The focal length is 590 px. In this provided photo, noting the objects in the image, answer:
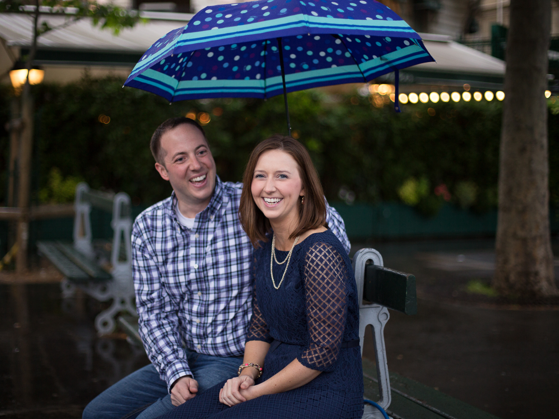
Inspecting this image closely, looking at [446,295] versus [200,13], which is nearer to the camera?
[200,13]

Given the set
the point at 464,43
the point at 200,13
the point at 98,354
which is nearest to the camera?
the point at 200,13

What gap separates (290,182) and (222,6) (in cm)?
78

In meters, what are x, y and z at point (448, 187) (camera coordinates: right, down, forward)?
(3.72, -0.49, 13.15)

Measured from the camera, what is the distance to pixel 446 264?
9.70 metres

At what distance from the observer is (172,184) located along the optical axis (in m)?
2.94

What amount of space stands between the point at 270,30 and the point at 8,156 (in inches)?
351

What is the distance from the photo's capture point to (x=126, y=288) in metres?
5.83

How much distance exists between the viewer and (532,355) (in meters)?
5.07

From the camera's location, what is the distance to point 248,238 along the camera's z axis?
2871 mm

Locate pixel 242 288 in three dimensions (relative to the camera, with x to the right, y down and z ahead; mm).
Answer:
(-178, 382, 2857)

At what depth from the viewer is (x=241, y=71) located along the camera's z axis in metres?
3.37

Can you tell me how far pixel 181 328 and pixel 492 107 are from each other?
1137 centimetres

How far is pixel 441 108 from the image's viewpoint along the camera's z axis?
1269 cm

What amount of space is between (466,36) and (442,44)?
1124 cm

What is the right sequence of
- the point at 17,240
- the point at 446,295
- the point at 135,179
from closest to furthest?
the point at 446,295
the point at 17,240
the point at 135,179

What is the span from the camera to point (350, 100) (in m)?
12.5

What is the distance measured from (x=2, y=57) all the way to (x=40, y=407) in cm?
819

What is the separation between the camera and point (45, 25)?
798cm

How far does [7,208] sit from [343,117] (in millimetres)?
6503

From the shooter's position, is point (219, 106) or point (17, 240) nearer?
point (17, 240)

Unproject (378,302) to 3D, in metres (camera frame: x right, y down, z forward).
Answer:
(0.44, 0.42, 2.65)
